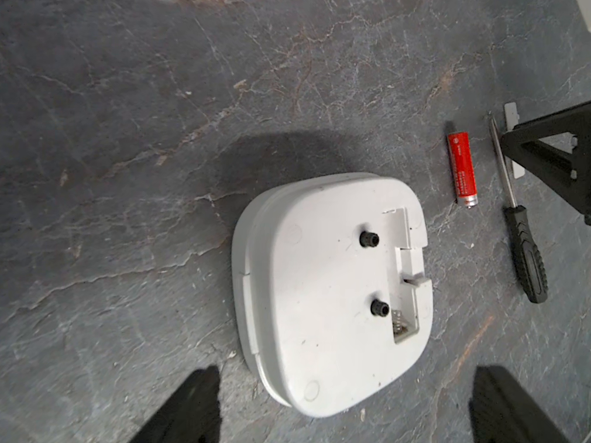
From the wrist camera view, how far is the red battery from the fingertips?
19.8 centimetres
Teleop check — nudging the hand 10 centimetres forward, would it still be short of the black-handled screwdriver? (yes/no)
yes
How far to the left or right of where the gripper is pointing is the black-handled screwdriver?
right by 14.3 centimetres
